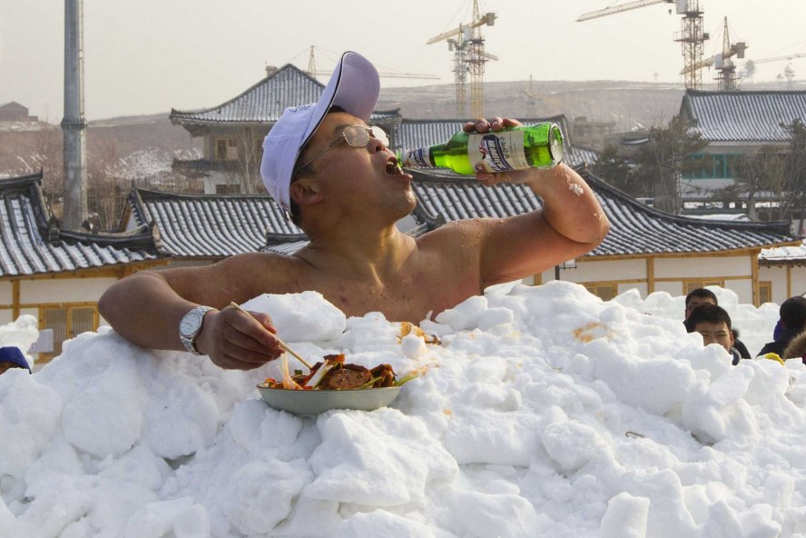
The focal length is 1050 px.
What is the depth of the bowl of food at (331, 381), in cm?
189.7
